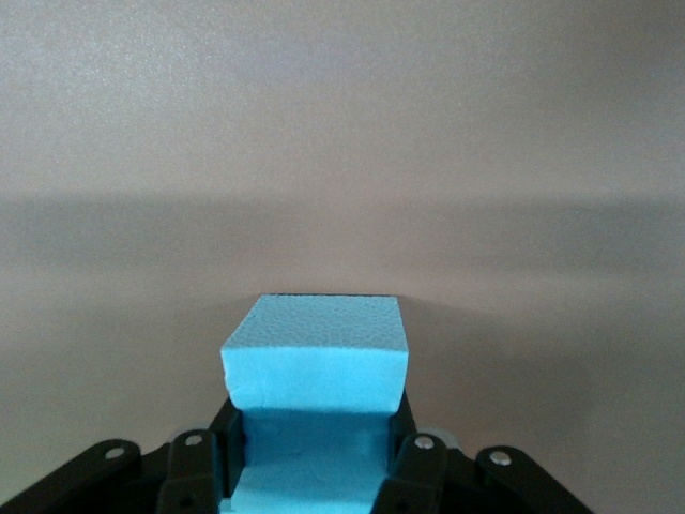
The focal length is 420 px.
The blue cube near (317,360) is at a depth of 5.0 inches.
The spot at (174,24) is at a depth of 6.1 inches.
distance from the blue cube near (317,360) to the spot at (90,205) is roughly 4.8 inches
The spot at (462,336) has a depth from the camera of 7.4 inches.
